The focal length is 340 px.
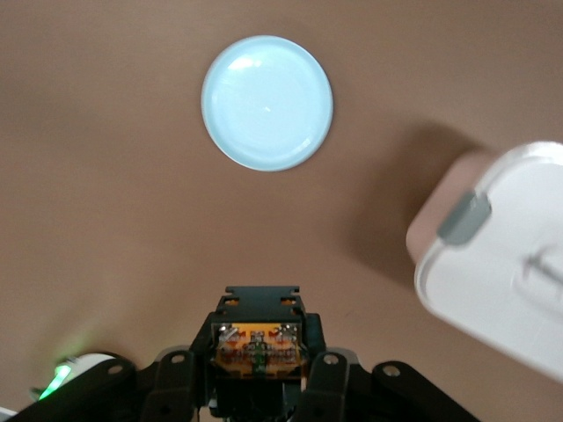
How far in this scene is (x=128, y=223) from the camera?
1.898 ft

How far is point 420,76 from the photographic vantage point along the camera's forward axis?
0.49 m

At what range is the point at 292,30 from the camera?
0.47 m

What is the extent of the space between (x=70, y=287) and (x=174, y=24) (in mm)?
491

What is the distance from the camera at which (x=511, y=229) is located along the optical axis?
392 mm

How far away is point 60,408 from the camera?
91 mm

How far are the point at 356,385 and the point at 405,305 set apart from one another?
21.52 inches

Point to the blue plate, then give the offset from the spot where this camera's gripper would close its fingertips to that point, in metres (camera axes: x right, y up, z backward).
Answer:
(266, 103), offset (-0.017, 0.227, -0.340)

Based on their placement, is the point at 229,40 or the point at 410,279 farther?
the point at 410,279

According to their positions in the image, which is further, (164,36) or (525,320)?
(164,36)

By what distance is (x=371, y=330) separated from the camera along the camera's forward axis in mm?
628

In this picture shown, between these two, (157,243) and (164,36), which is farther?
(157,243)

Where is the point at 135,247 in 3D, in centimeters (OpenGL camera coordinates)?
(-26.0, -5.7, -59.3)

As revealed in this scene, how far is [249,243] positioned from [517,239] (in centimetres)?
38.2

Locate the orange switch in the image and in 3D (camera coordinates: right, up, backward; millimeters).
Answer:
(260,344), at (-9, -48, -127)

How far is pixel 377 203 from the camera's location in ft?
1.81

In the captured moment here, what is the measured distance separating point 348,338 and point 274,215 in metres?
0.28

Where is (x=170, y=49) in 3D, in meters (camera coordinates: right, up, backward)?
(-0.165, 0.239, -0.489)

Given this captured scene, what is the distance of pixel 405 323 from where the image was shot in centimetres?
62.0
